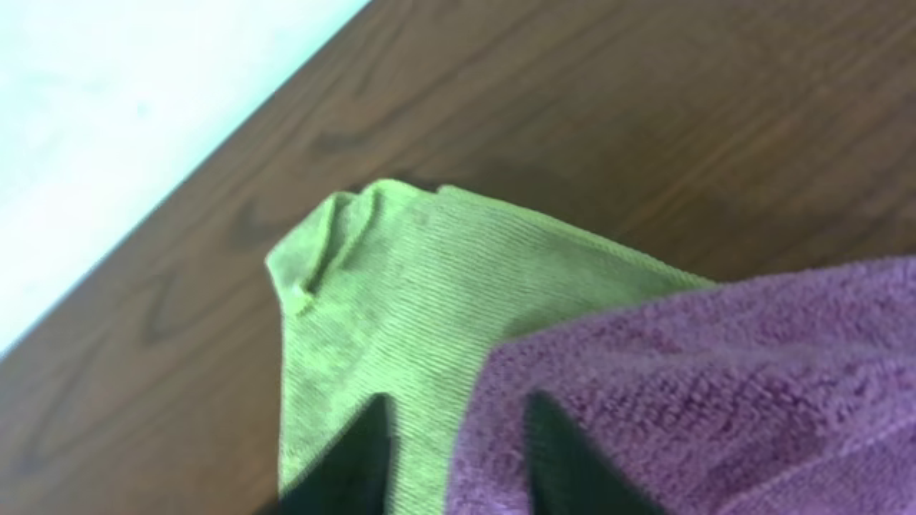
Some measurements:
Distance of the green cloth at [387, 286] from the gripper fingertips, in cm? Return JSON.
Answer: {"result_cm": 10.7}
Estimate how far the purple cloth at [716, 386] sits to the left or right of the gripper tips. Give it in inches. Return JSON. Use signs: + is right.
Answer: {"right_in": 2.5}
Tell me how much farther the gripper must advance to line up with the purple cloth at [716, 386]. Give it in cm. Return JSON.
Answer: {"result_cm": 1.6}
